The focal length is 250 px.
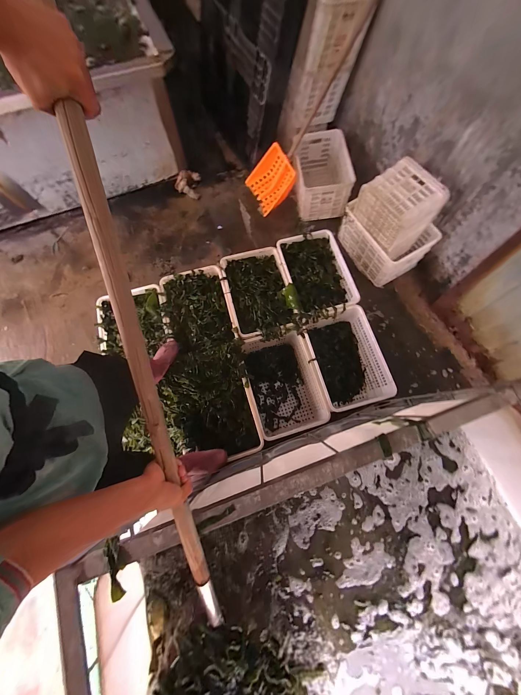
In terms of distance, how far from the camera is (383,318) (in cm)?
166.0

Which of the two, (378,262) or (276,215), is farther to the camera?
(276,215)

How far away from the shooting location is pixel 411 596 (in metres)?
0.732

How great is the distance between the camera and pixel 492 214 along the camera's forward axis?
126.5 cm

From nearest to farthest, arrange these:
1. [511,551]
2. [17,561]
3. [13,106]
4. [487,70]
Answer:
[17,561], [511,551], [487,70], [13,106]

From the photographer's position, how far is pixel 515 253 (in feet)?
3.731

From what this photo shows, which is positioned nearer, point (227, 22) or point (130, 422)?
point (130, 422)

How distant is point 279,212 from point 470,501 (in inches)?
77.74

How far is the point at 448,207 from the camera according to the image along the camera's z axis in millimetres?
1456

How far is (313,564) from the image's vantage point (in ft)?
2.488

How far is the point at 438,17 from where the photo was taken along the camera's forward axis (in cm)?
120.4

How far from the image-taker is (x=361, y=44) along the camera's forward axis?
1.462 metres

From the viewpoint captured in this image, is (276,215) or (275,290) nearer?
(275,290)

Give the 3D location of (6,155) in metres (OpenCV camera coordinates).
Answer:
(-1.512, -1.141, 1.457)

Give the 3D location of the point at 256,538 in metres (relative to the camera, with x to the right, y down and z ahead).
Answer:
(-0.013, 0.595, 0.762)

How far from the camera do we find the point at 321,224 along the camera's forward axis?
1.892 m

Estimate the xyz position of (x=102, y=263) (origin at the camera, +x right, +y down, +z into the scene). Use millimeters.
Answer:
(-241, -128, 373)

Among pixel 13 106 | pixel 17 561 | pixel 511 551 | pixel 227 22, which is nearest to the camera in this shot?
pixel 17 561

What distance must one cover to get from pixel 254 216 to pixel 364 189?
33.09 inches

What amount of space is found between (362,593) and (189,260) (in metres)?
1.866

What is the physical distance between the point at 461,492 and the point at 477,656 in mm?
418

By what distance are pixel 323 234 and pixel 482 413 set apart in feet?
4.145

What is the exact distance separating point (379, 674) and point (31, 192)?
9.434 feet
